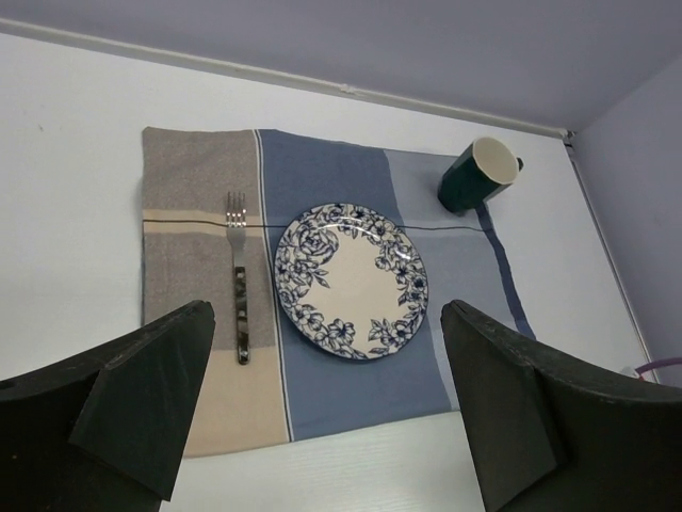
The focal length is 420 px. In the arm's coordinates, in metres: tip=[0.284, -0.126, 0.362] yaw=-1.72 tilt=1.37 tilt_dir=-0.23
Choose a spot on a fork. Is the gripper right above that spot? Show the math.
Fork: pixel (236, 216)
Where the gripper would land: (220, 416)
Offset right in the picture ≈ -0.011 m, after correcting for the viewing angle (in raw pixels, the point is right of the landing spot)
Offset up in the picture ≈ 0.236 m
Picture right, in the arm's axes = (cos(yaw), sin(yaw)) = (cos(-1.72), sin(-1.72)) = (-0.149, -0.989)
Picture up, in the arm's axes = (-sin(yaw), cos(yaw)) = (0.989, -0.149)
Move = offset right × picture right + offset up × picture up = -0.011 × (-0.149, -0.989) + 0.236 × (0.989, -0.149) = (0.235, -0.024) m
Target = tip + move = (0.284, -0.126) + (0.235, -0.024) = (0.519, -0.150) m
Distance to move = √(0.235² + (-0.024)²) = 0.236 m
Lined up (within 0.02 m)? 0.236 ≥ 0.02, so no
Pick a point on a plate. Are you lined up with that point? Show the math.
Plate: pixel (352, 285)
Where the gripper would land: (220, 416)
Offset right in the picture ≈ 0.147 m
Offset up in the picture ≈ 0.167 m
Picture right, in the arm's axes = (cos(yaw), sin(yaw)) = (cos(-1.72), sin(-1.72)) = (-0.149, -0.989)
Picture up, in the arm's axes = (-sin(yaw), cos(yaw)) = (0.989, -0.149)
Move = offset right × picture right + offset up × picture up = 0.147 × (-0.149, -0.989) + 0.167 × (0.989, -0.149) = (0.143, -0.170) m
Target = tip + move = (0.284, -0.126) + (0.143, -0.170) = (0.427, -0.296) m
Distance to move = √(0.143² + (-0.170)²) = 0.222 m
Lined up (within 0.02 m)? 0.222 ≥ 0.02, so no
